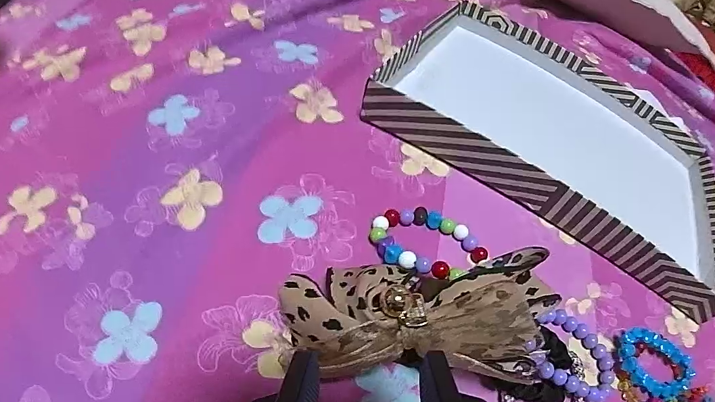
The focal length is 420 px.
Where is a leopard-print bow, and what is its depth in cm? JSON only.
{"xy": [481, 317], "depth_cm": 16.7}
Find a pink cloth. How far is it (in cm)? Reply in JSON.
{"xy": [185, 152], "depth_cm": 25.1}
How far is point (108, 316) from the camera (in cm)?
18.7
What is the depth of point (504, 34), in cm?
39.3
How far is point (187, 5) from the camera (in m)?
0.35
